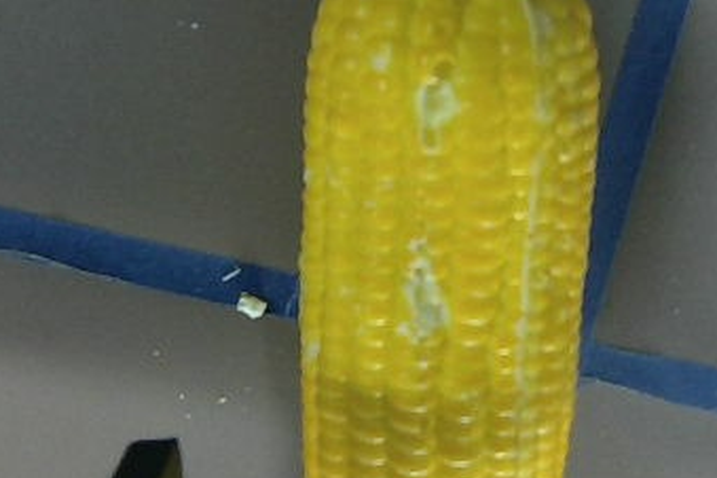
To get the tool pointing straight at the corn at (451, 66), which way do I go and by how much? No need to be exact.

Shift 0.00 m left and 0.06 m up.

